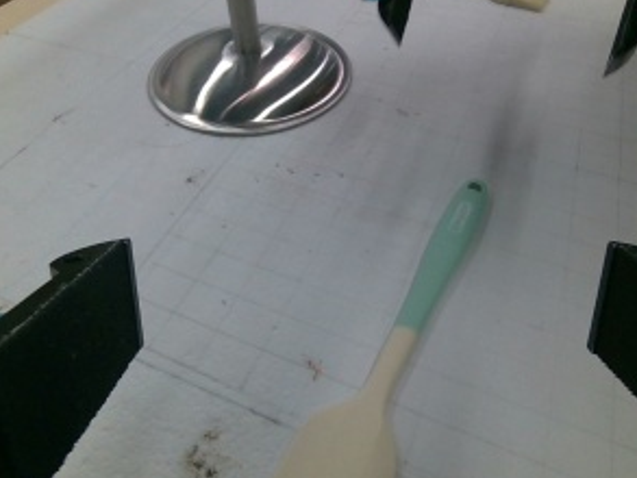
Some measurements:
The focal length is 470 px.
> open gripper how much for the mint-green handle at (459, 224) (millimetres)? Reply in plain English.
Somewhere near 18 millimeters.
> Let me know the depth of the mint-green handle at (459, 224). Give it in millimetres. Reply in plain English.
Depth: 247 millimeters.
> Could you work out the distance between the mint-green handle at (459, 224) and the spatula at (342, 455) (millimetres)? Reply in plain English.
They're about 129 millimeters apart.
